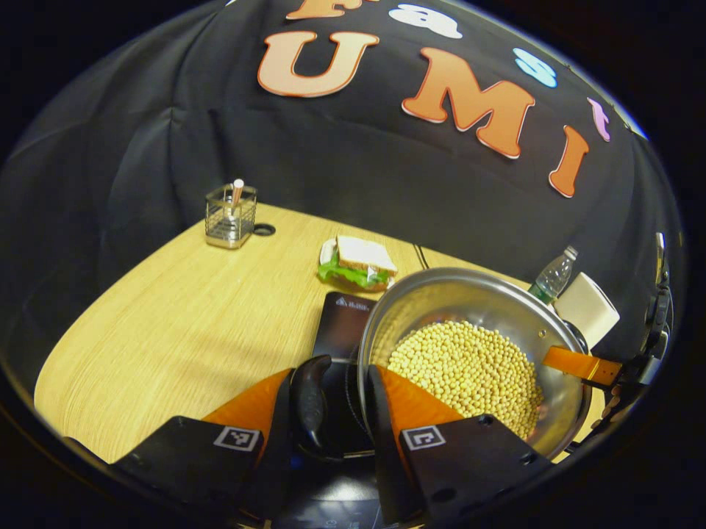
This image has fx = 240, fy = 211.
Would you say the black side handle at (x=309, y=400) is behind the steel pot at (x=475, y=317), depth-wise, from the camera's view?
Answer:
nope
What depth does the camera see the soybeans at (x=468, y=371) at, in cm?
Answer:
20.9 cm
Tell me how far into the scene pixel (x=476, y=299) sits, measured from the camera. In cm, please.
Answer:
26.2 cm
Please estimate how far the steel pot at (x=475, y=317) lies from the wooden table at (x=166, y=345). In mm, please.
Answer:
385 mm
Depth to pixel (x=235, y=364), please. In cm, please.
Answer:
22.1 cm
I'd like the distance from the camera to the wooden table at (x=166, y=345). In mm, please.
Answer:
197 mm
